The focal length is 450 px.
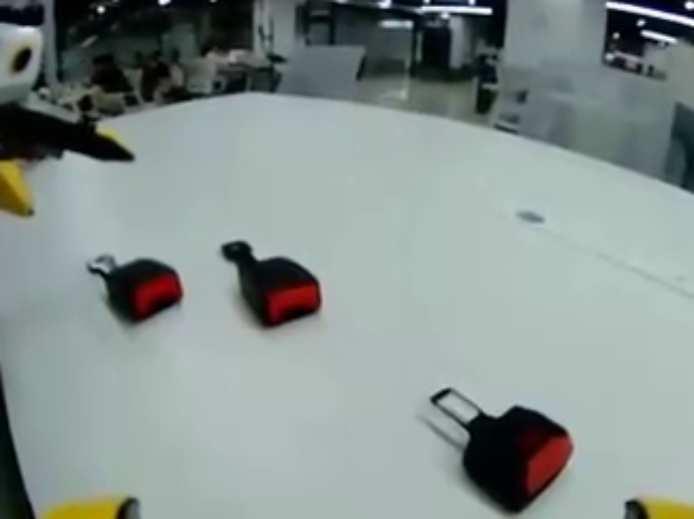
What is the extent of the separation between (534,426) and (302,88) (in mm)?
1736

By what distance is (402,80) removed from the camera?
5.867 metres

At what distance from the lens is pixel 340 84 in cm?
158.0

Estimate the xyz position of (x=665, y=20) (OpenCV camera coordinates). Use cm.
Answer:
(409.5, -332.3, 421.5)

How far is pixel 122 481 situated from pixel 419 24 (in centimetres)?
655.0

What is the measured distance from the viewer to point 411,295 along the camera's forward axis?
1.263 ft

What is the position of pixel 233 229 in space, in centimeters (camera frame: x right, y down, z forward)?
(-13.0, -3.6, 50.8)

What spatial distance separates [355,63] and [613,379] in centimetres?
151.2

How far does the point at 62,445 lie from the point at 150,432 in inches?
2.39

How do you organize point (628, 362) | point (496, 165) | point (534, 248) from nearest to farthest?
point (628, 362) → point (534, 248) → point (496, 165)

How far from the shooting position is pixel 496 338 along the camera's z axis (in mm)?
331

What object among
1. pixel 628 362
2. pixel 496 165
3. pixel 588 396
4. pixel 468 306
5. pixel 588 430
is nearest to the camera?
pixel 588 430

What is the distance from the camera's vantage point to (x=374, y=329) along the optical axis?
0.339m

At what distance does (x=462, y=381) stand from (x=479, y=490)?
0.089 m

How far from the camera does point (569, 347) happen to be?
32.0 cm

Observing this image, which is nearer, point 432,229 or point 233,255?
point 233,255

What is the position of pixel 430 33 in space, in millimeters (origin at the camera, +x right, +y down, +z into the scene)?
(1120, -3194, 5666)

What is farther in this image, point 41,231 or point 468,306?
point 41,231

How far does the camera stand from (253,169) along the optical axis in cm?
73.1

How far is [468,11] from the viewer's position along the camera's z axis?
5.341 meters

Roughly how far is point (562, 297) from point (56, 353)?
1.458 ft

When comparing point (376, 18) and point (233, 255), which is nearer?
point (233, 255)

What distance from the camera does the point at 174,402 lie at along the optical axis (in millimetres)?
262
